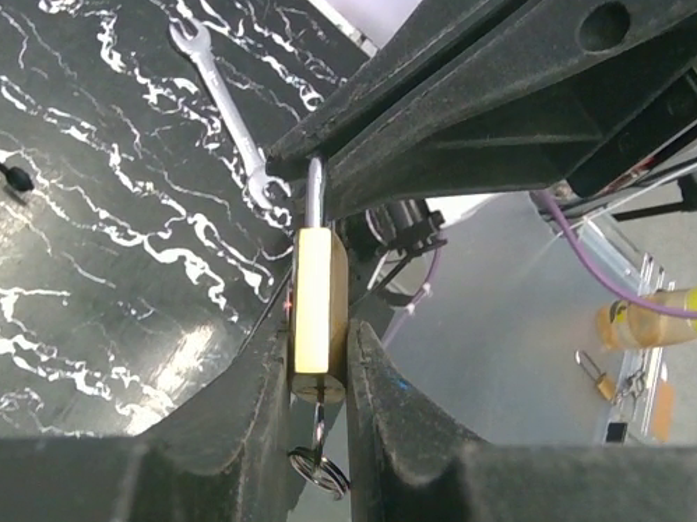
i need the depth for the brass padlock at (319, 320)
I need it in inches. 4.7 inches
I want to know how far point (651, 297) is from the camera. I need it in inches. 33.9 inches
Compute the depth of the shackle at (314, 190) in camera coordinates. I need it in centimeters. 13.5 centimeters
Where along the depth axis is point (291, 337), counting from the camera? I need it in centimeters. 12.5 centimeters
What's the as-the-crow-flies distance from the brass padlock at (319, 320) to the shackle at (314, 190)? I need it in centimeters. 3.2 centimeters
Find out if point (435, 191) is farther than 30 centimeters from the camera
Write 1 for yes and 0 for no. 0
